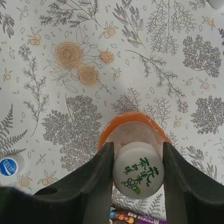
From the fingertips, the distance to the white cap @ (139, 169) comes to 0.025 meters.
